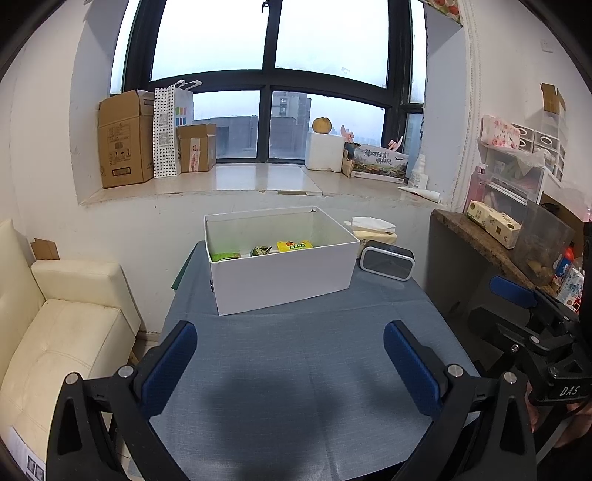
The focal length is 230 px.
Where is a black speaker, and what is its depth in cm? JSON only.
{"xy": [387, 262], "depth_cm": 52.4}
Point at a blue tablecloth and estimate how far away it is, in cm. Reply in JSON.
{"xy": [296, 370], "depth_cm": 31.5}
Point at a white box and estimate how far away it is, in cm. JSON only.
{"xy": [281, 274], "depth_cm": 39.5}
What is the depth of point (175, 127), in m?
0.73
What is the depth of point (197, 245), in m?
0.62
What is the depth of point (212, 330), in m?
0.36
